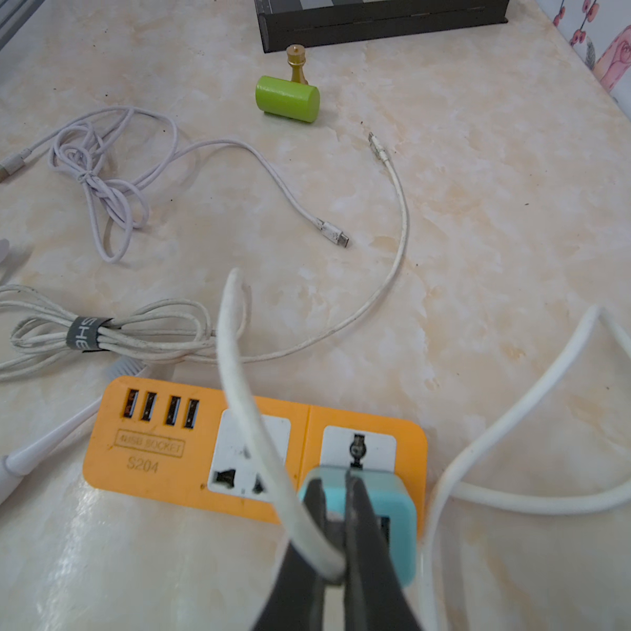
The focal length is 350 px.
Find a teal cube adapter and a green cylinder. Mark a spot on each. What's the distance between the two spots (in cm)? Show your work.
Teal cube adapter: pixel (392, 502), depth ~ 11.3 cm
Green cylinder: pixel (290, 99), depth ~ 33.2 cm
Gap in the image plane ~ 24.5 cm
Depth gap = 33.2 - 11.3 = 21.9 cm
Straight-line distance = sqrt(gap in the image plane**2 + depth gap**2) = sqrt(24.5**2 + 21.9**2) = 32.9 cm
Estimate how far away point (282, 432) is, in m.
0.160
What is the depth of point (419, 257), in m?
0.264
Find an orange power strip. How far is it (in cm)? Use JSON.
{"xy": [168, 452], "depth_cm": 16.1}
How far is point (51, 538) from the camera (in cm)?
17.8
